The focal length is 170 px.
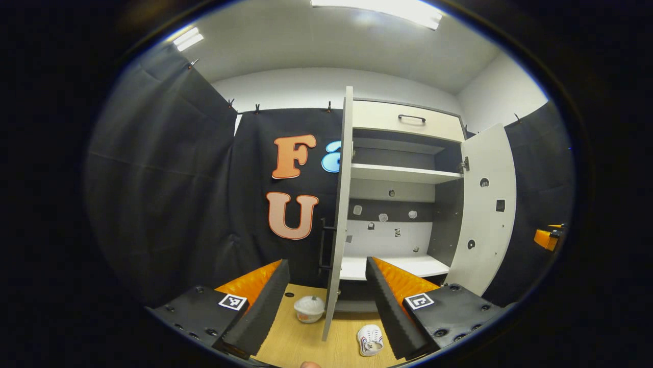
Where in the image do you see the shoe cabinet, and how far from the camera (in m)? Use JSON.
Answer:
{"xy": [403, 174], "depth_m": 0.579}

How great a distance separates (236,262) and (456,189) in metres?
1.250

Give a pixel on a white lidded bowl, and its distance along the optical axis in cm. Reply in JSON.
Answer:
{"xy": [309, 308], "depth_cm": 42.7}

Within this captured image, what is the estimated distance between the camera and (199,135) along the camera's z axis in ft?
2.171

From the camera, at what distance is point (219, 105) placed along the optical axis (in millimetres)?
780

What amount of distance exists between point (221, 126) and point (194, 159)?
359 mm

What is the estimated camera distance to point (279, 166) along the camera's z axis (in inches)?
38.49

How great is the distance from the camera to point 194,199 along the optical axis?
63.4 centimetres

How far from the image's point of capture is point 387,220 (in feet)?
2.486

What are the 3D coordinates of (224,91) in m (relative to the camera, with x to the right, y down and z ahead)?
(-1.282, -1.392, 1.430)

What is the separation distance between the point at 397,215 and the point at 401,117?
0.528 metres

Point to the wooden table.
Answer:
(301, 342)

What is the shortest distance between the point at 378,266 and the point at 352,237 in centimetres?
67.3

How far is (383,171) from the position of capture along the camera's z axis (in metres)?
0.584

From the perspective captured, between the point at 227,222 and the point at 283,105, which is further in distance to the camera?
the point at 283,105

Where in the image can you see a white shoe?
(370, 340)

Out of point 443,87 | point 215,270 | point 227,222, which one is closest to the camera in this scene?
point 215,270

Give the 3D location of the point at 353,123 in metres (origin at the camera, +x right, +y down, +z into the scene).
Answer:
(0.102, -0.259, 0.539)

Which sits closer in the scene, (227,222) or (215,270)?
(215,270)

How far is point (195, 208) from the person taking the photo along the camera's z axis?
636 millimetres

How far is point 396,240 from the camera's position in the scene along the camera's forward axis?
74.0 centimetres
